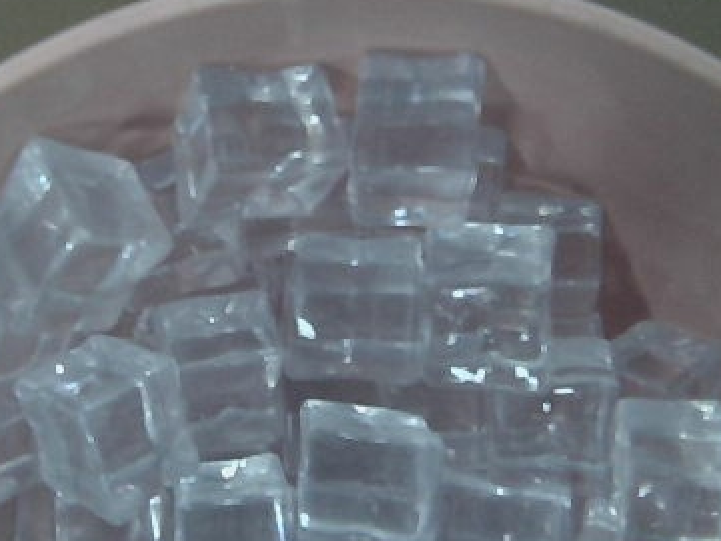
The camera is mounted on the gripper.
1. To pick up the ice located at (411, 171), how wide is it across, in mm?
My estimate is 20 mm.
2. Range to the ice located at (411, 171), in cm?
Estimated at 15.7 cm.
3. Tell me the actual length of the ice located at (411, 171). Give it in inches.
Somewhere around 1.1 in.
